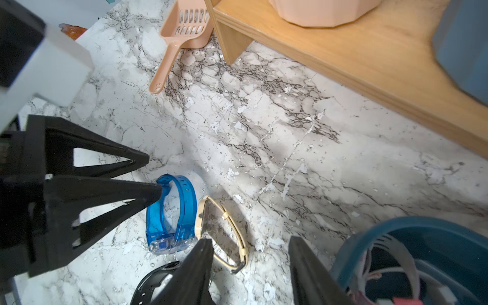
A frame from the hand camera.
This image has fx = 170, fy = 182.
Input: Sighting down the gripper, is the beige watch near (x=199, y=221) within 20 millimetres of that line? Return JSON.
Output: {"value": false}
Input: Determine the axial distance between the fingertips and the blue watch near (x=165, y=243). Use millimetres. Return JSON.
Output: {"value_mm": 44}
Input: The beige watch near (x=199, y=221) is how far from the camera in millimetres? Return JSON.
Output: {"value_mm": 156}
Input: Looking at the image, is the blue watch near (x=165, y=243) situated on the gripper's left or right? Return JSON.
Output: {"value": "left"}
